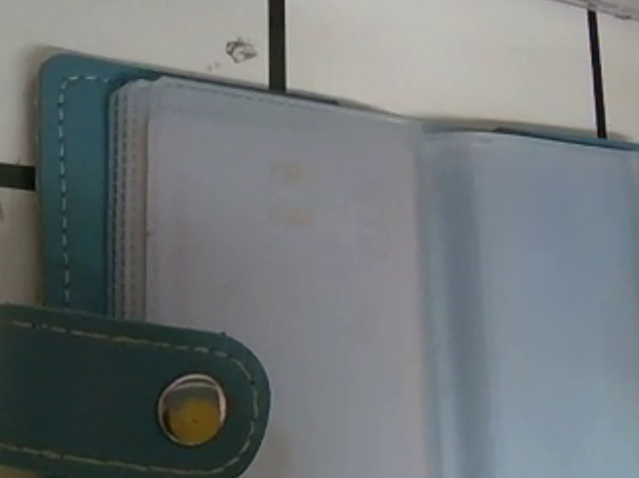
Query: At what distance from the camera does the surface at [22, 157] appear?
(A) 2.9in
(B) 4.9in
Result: (B) 4.9in
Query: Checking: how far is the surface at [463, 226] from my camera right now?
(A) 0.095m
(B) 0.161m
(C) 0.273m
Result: (B) 0.161m
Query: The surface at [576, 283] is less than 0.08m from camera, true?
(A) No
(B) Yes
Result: (A) No
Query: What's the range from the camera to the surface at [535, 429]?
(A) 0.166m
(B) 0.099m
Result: (A) 0.166m
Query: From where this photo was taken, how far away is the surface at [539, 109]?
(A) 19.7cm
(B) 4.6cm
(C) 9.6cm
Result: (A) 19.7cm
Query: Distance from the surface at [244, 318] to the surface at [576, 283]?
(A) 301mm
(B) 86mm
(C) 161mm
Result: (B) 86mm
